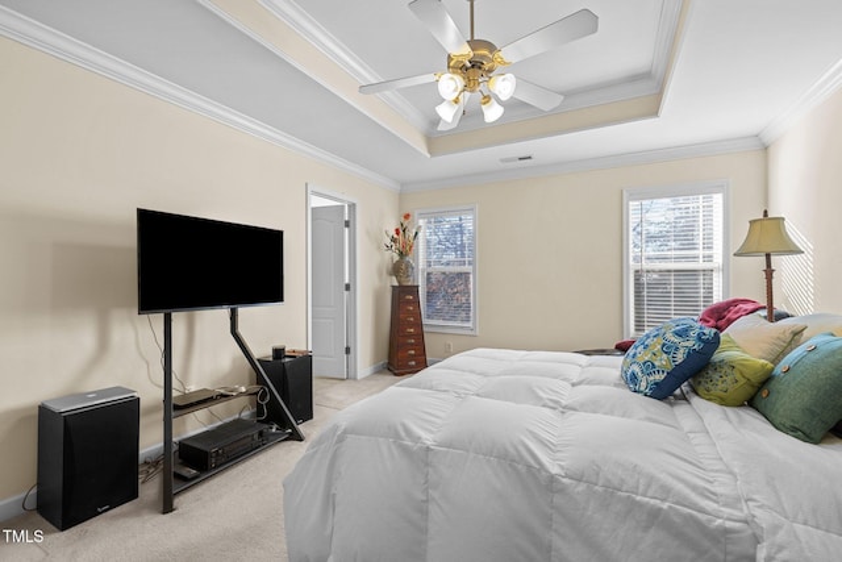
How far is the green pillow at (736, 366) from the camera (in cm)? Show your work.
Endpoints: (734, 340), (696, 395)
Actual size ≈ 25.7 cm
Size in the image = √((734 - 696)² + (395 - 340)²) = 67 px
Focal length ≈ 380 px
Depth = focal length × actual size / size in the image = 380 × 25.7 / 67 = 145.8 cm
